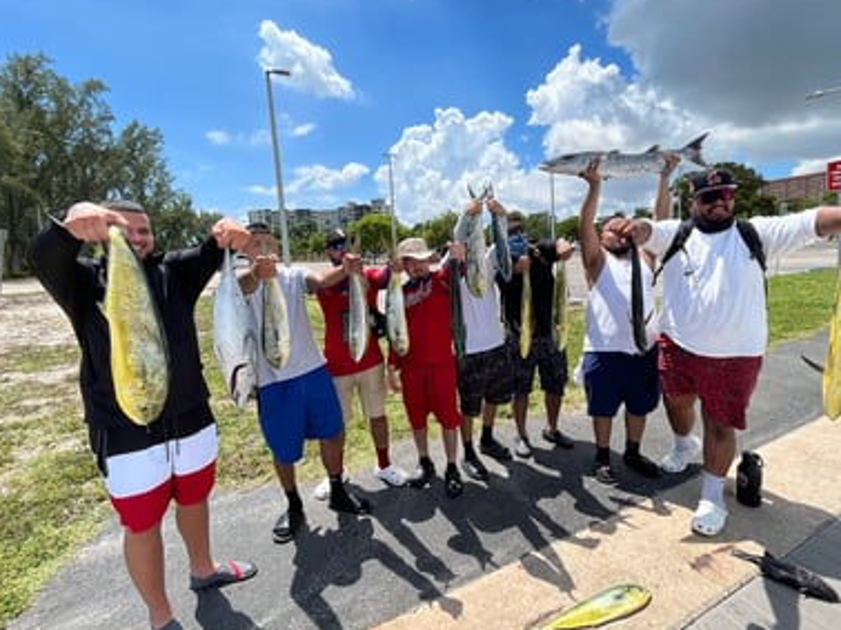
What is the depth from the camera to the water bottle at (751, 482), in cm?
338.3
